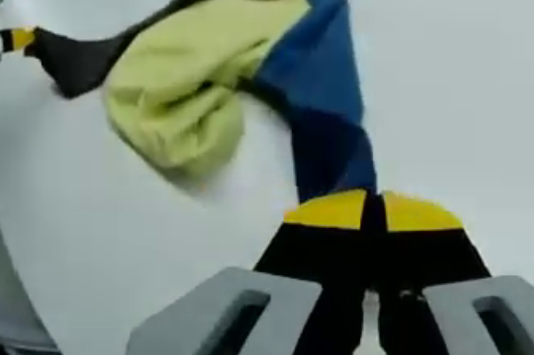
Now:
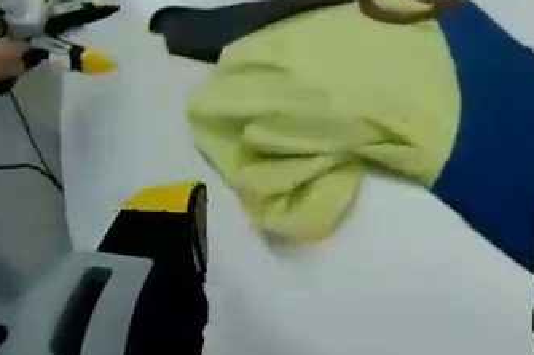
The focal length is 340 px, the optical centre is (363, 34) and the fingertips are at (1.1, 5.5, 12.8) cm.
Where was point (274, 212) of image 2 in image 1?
[183, 145]
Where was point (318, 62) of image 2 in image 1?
[206, 35]
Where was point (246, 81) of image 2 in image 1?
[147, 59]
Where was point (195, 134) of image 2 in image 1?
[108, 109]
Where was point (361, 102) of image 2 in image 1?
[240, 54]
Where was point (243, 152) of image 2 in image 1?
[148, 108]
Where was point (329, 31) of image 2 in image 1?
[214, 14]
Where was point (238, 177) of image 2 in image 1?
[146, 130]
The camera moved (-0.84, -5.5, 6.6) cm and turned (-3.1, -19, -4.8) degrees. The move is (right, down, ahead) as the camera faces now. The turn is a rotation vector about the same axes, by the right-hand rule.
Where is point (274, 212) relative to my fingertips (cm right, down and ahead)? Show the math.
Same point in image 1: (183, 145)
Lens distortion: too large to triangulate
Estimated depth ~ 19.3 cm
Right of the camera ~ -5.7 cm
Down from the camera ~ 11.6 cm
Offset = (right, down, depth) - fingertips = (-5.7, 11.6, 19.3) - (1.1, 5.5, 12.8) = (-6.8, 6.1, 6.5) cm
Between the fingers? no
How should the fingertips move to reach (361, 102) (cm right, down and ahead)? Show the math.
Same point in image 1: (240, 54)
Lens distortion: small
Corrected for the turn = (240, 54) rotated by (3.1, 19, 4.8) degrees = (357, 30)
Shift in y = 30 - 102 = -72 px
Pixels from centre = 30 - 34 = -4 px
Depth = (focal length * move down - pixels from centre * move ahead) / shift = (340 * (-5.5) - (-4) * 6.6) / (-72) = (-1870 - (-26.4)) / (-72) = -1843.6 / (-72) = 25.6 cm
Right of the camera ~ -0.2 cm
Down from the camera ~ 5.3 cm
Offset = (right, down, depth) - fingertips = (-0.2, 5.3, 25.6) - (1.1, 5.5, 12.8) = (-1.3, -0.2, 12.8) cm
Between the fingers? no
